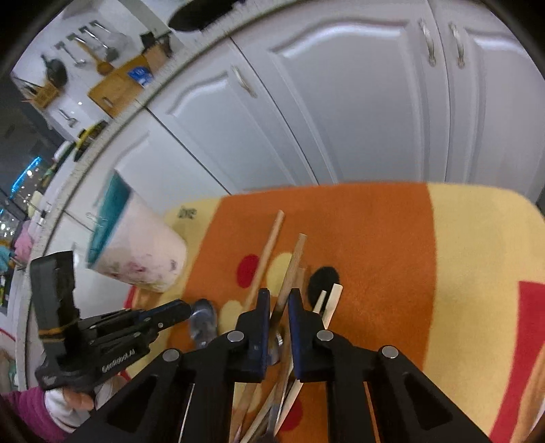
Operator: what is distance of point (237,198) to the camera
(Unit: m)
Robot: In camera coordinates, point (237,198) has a depth of 0.280m.
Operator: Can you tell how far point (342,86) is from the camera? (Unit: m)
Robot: The estimated depth of point (342,86) from the camera is 0.366m.
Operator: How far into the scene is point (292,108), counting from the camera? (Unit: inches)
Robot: The camera sees point (292,108) at a depth of 18.7in.
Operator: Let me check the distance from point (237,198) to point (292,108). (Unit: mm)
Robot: The estimated distance from point (292,108) to point (237,198) is 365mm.
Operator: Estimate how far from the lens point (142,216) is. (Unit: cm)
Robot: The z-distance from the camera to point (142,216) is 20.7cm.
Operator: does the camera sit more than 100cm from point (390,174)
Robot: No
